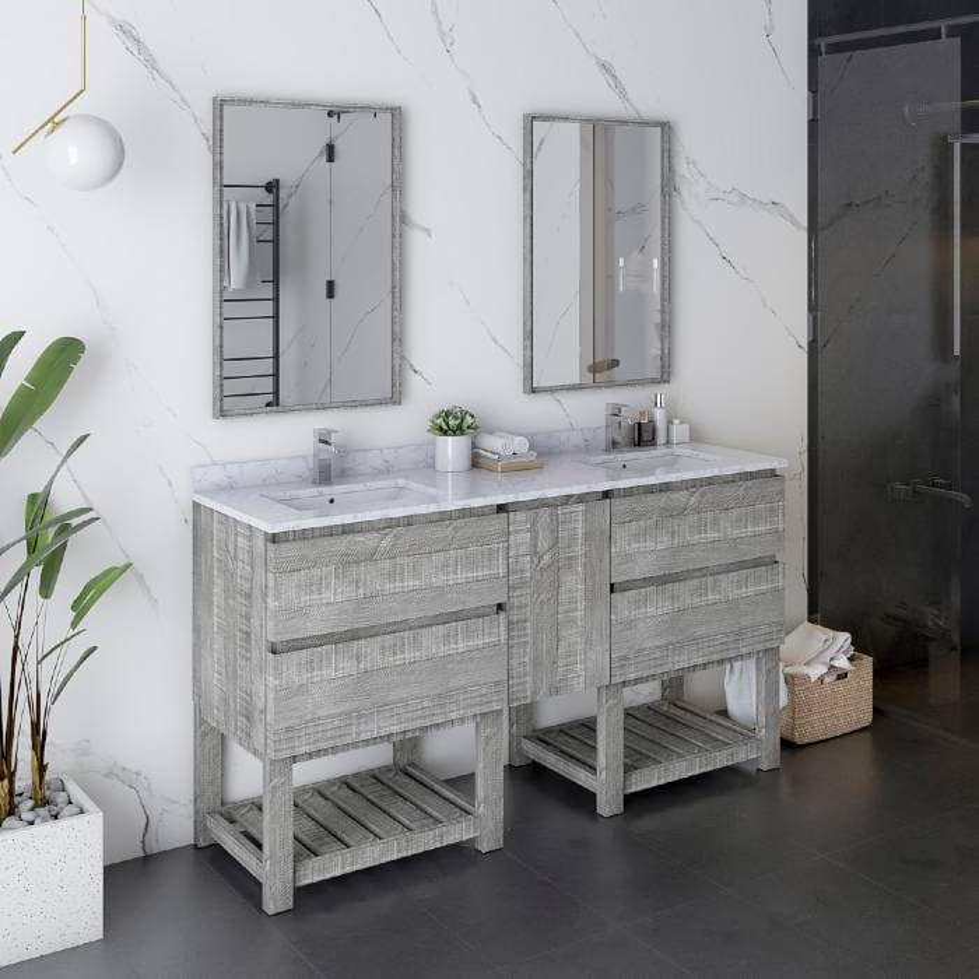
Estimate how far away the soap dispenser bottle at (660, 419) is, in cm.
410.5
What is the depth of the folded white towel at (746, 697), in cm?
416.0
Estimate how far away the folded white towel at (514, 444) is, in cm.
368.6
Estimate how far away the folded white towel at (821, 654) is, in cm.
429.3
